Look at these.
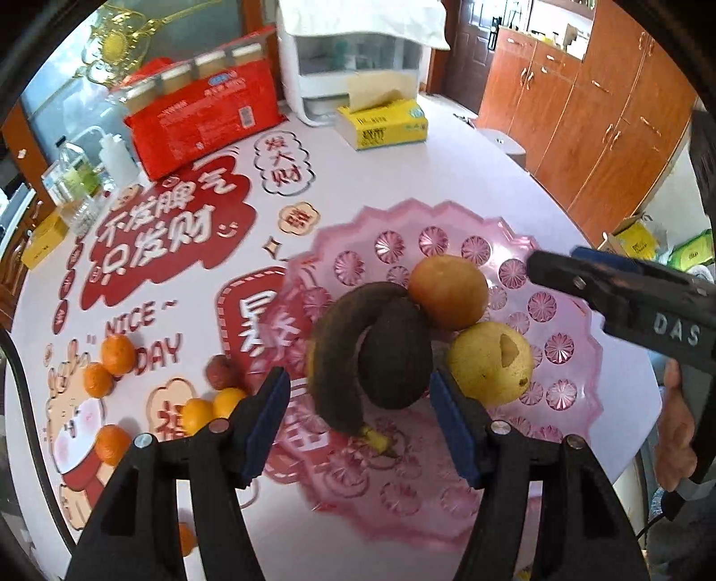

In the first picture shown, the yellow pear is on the right.
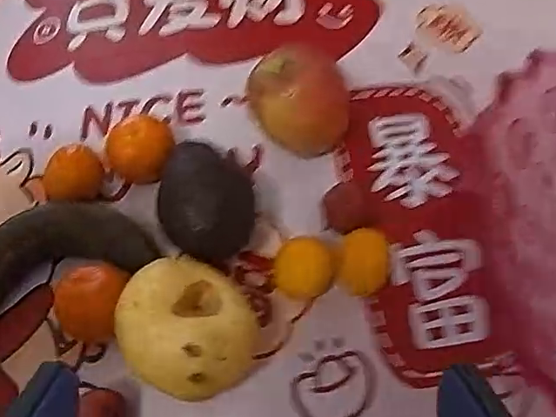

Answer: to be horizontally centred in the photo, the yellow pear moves right.
